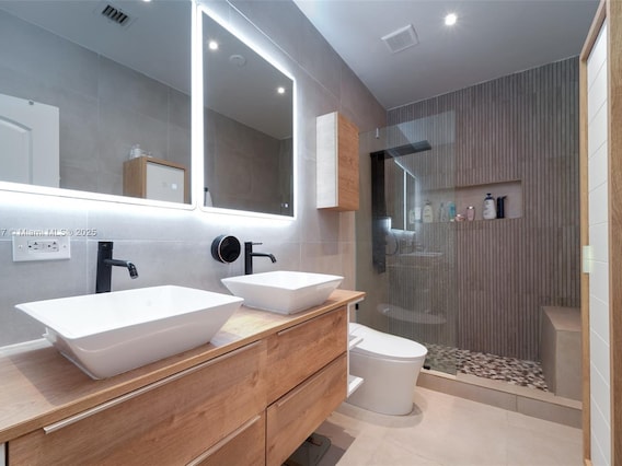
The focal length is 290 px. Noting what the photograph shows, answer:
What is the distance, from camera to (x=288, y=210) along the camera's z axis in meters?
1.84

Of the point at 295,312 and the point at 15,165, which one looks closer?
the point at 15,165

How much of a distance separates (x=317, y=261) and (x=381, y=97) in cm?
215

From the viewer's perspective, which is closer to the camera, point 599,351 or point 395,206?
point 599,351

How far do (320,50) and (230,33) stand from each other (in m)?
0.98

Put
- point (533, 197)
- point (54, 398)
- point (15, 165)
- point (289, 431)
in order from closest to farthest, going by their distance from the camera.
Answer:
point (54, 398), point (15, 165), point (289, 431), point (533, 197)

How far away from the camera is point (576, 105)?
253cm

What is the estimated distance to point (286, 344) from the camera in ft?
3.43

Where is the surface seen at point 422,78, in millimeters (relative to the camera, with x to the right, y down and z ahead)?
(1077, -1502, 2865)

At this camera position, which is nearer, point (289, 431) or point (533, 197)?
point (289, 431)

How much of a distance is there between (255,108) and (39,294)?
1301 millimetres

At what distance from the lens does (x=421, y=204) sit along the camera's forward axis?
2466mm

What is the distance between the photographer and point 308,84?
2.07 metres

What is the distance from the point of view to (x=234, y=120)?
60.4 inches

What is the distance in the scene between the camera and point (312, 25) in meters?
2.17

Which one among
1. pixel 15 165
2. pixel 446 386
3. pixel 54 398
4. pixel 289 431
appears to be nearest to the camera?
pixel 54 398

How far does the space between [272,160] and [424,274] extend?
1581mm

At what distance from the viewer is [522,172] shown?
277 centimetres

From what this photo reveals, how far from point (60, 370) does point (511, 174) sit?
3.41m

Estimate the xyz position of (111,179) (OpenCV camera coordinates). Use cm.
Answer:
(-71, -19, 104)

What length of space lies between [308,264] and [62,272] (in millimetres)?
1341

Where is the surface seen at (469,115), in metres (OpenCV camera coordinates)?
(1.62, -1.21, 3.04)

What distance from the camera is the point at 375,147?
2740 millimetres
